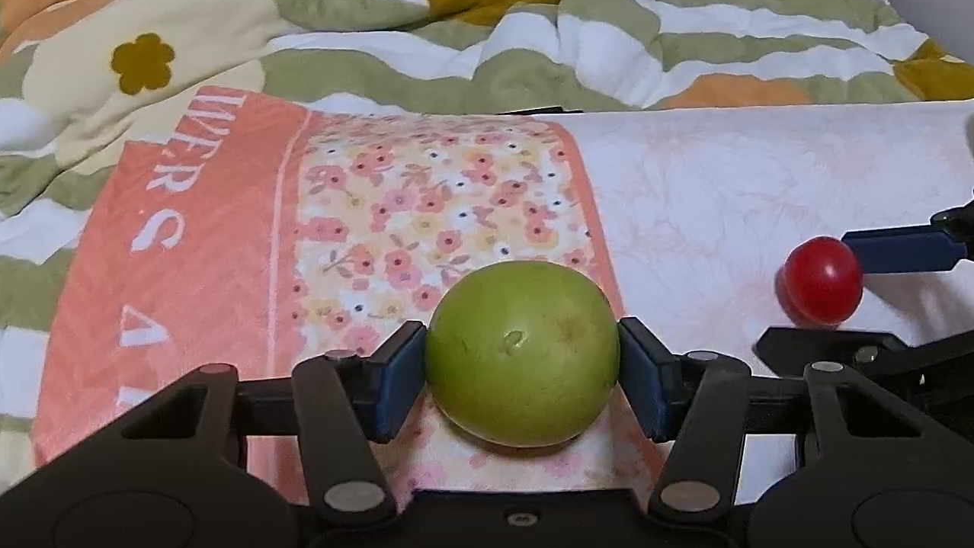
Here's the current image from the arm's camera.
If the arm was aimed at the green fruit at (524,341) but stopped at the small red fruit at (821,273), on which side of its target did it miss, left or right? Right
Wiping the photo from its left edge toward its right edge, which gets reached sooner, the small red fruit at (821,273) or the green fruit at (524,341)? The green fruit
